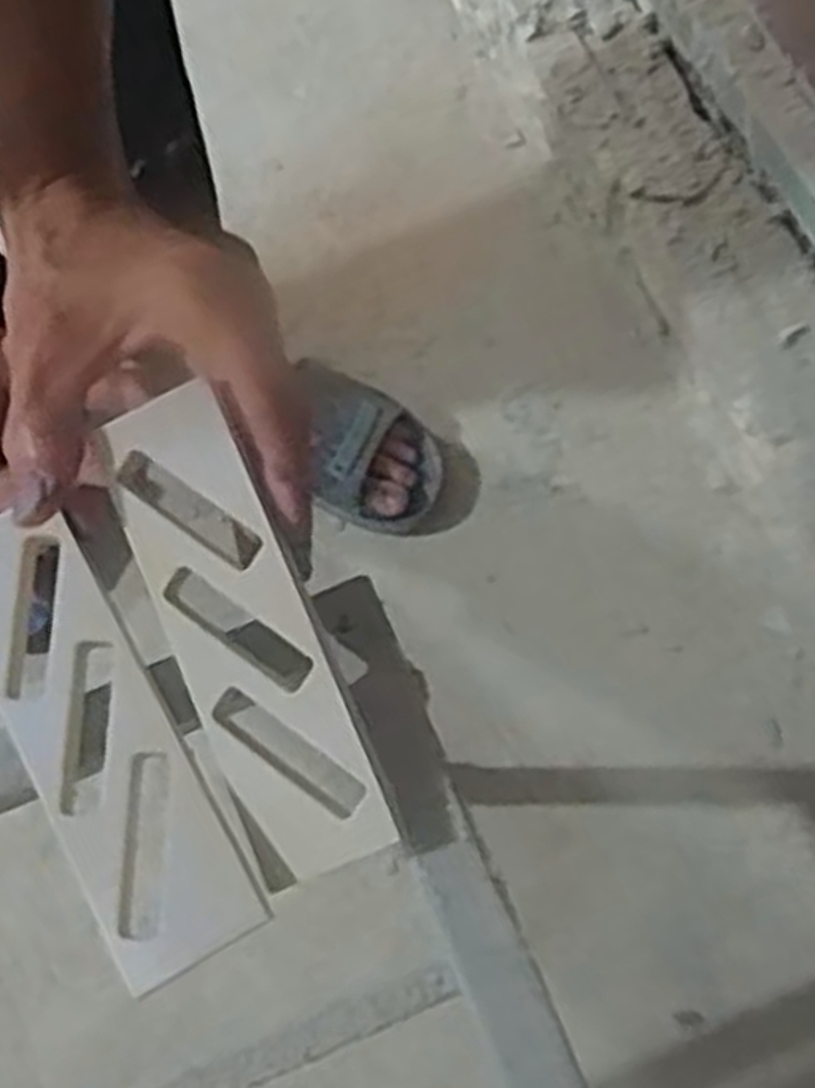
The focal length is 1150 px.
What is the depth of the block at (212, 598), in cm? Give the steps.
Opposite edges: (154, 398), (342, 867)
True size ≈ 13.9 cm
Size in the image = √((342 − 154)² + (867 − 398)²) = 505 px
Distance = focal length × true size ÷ size in the image = 1150 × 13.9 ÷ 505 = 31.7 cm
